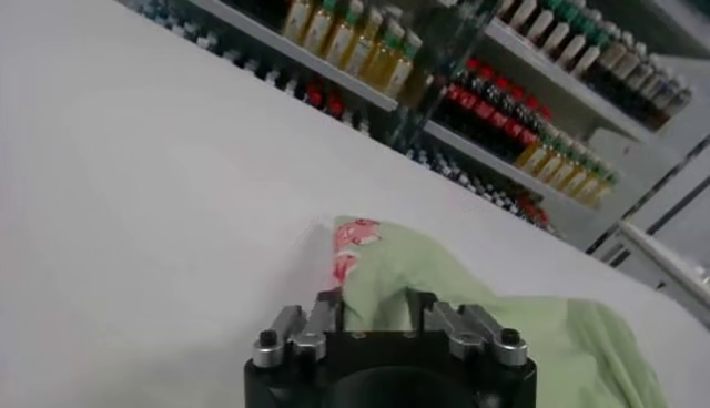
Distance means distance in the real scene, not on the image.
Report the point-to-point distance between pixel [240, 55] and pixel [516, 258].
116.4 cm

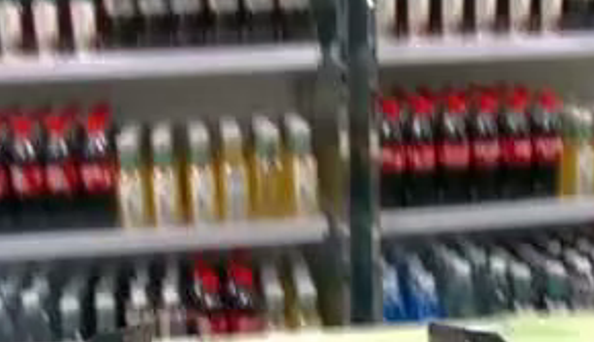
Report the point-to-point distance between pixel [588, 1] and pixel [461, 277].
67.3 cm

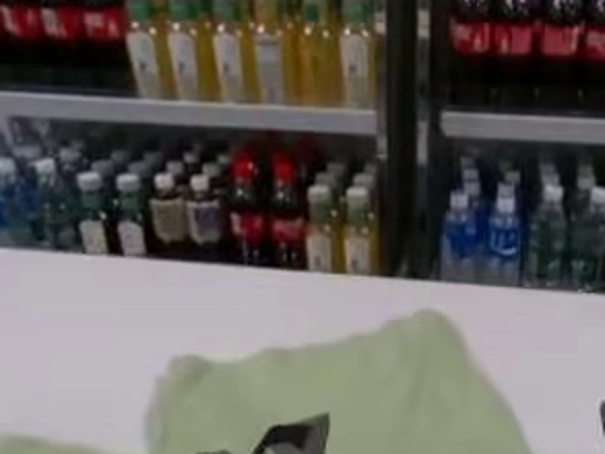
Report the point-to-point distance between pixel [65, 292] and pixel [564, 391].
33.0 cm

